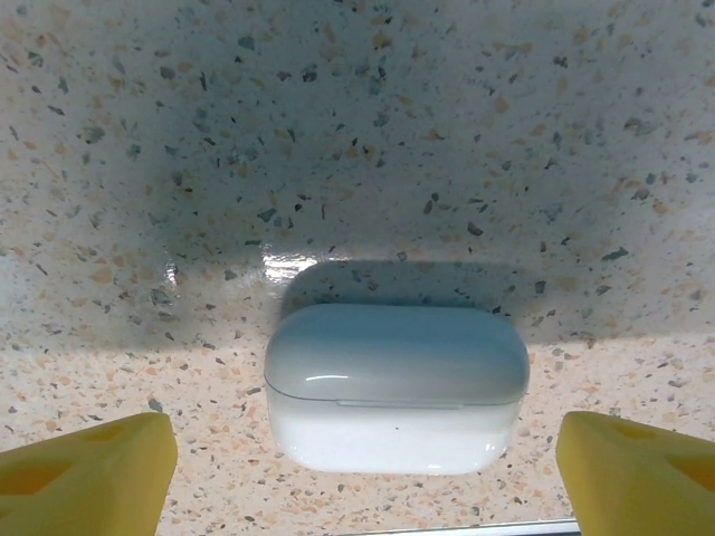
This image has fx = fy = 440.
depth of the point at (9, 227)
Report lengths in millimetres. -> About 96 millimetres
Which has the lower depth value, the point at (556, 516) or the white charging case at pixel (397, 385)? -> The white charging case at pixel (397, 385)
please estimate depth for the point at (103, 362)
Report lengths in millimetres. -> About 113 millimetres
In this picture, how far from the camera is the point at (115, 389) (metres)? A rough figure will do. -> About 0.12 metres
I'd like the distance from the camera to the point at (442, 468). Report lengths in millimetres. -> About 105 millimetres
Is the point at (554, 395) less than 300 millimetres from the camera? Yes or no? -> Yes
